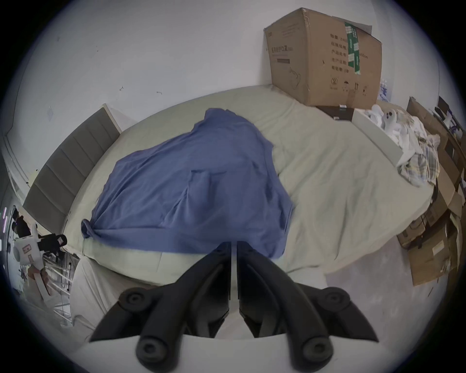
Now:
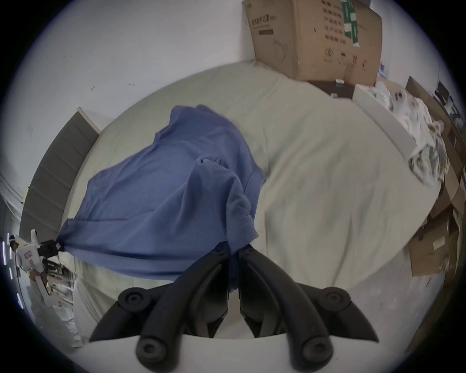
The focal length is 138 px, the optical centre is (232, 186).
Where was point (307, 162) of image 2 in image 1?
[312, 164]
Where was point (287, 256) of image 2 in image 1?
[300, 223]
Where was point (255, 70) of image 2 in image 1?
[272, 93]
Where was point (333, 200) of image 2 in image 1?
[332, 189]
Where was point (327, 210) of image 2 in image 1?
[328, 195]
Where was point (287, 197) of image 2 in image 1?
[299, 185]
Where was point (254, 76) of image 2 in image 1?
[272, 98]
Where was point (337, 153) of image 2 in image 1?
[335, 159]
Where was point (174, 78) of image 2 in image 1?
[198, 92]
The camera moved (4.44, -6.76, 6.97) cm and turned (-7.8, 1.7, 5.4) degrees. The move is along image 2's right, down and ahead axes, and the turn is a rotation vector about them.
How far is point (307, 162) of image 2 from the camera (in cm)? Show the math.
In image 1: (312, 164)
Lens distortion: too large to triangulate
Estimated depth: about 21.4 cm
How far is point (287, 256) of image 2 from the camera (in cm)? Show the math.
In image 1: (300, 223)
Lens distortion: too large to triangulate
Estimated depth: about 15.4 cm
